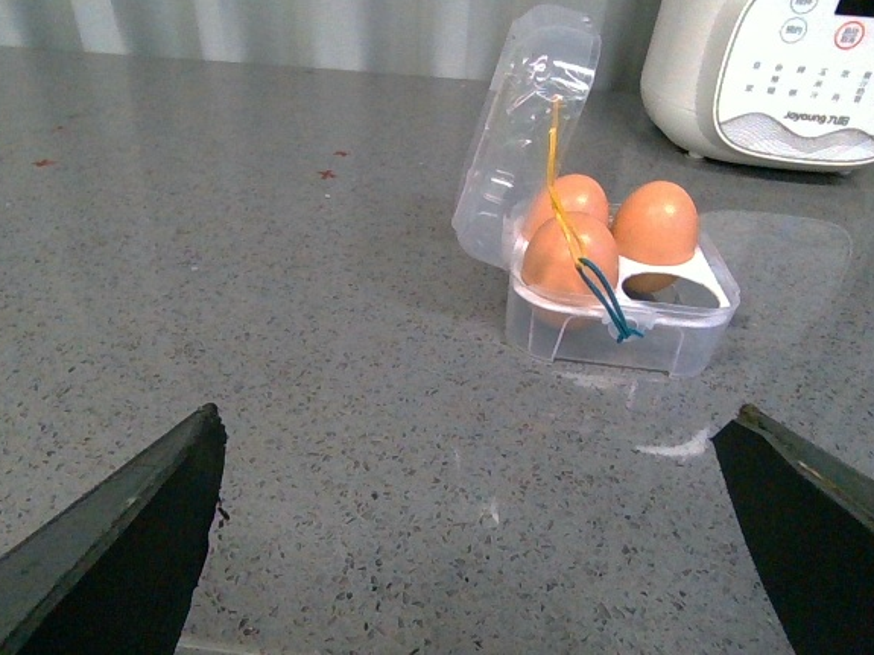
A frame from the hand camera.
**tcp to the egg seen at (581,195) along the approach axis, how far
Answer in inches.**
about 7.9 inches

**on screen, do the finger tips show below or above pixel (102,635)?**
above

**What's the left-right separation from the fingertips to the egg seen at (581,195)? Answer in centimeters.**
right: 7.1 centimeters

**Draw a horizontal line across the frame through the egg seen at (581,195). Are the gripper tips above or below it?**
below

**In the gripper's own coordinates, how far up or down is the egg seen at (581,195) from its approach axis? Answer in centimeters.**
down: 3.3 centimeters

